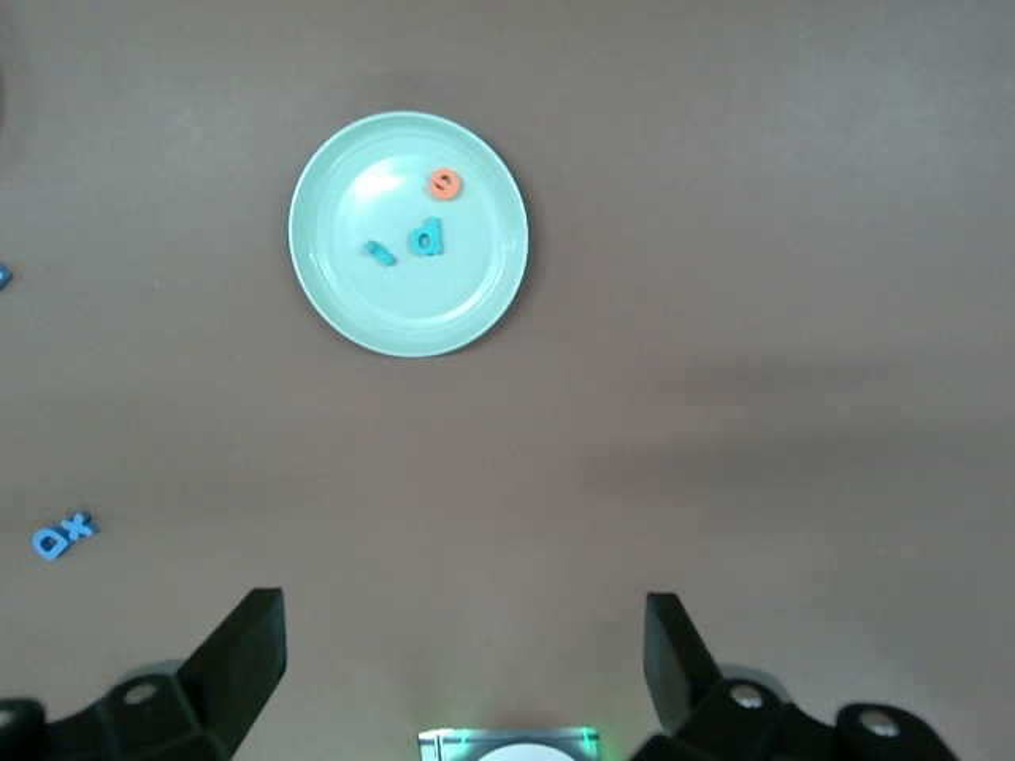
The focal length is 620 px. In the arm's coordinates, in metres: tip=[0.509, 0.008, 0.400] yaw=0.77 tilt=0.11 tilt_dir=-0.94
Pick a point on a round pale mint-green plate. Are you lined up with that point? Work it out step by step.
Round pale mint-green plate: at (424, 305)
Going straight down, the gripper lands at: (501, 351)
Offset right in the image ≈ -0.068 m
Offset up in the image ≈ 0.042 m
Image right, in the arm's axes = (cos(yaw), sin(yaw)) = (cos(0.77), sin(0.77)) = (0.718, 0.696)
Image up, in the arm's axes = (-sin(yaw), cos(yaw)) = (-0.696, 0.718)
Move = offset right × image right + offset up × image up = -0.068 × (0.718, 0.696) + 0.042 × (-0.696, 0.718) = (-0.078, -0.017) m
Goal = tip + move = (0.509, 0.008) + (-0.078, -0.017) = (0.431, -0.009) m
Length of the move = √((-0.078)² + (-0.017)²) = 0.080 m
Lined up (within 0.02 m)? 0.080 ≥ 0.02, so no
